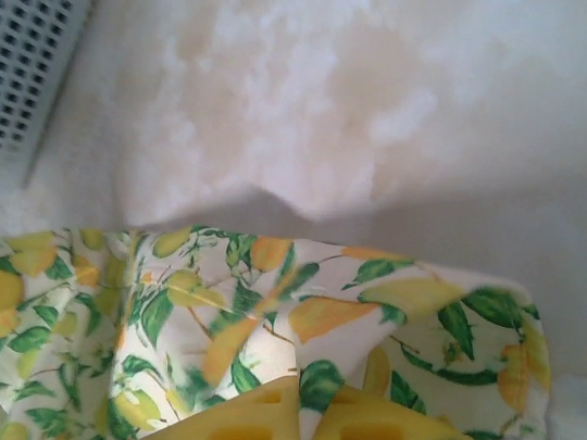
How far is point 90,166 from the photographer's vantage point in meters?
0.31

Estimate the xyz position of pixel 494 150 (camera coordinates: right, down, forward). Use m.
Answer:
(0.060, -0.021, 0.128)

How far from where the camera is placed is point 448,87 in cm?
14.2

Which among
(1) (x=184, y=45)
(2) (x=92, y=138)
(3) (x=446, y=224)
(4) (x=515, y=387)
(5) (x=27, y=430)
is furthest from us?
(2) (x=92, y=138)

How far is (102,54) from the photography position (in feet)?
1.09

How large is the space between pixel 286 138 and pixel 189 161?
0.07 metres

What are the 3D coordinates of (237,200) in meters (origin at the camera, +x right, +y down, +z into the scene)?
(-0.026, -0.009, 0.199)

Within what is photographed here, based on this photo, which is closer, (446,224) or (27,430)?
(446,224)

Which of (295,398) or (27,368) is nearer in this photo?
(295,398)

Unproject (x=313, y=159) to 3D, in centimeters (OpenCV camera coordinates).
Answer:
(0.8, -2.4, 17.4)

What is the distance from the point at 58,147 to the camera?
0.36m

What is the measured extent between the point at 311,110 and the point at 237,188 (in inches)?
1.99

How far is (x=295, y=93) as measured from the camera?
18.9cm

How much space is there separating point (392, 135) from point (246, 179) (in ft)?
0.24

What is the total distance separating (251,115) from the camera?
0.671 ft

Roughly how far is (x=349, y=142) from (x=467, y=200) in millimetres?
52

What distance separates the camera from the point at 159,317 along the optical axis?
0.16m

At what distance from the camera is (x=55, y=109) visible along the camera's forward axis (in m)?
0.38

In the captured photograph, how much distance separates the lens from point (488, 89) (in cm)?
13.3

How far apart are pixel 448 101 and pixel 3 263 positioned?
225 mm

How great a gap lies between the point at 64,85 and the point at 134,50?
4.52 inches

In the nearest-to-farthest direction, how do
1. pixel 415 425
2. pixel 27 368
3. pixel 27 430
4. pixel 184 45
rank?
pixel 415 425, pixel 27 430, pixel 27 368, pixel 184 45

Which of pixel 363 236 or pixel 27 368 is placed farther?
pixel 27 368
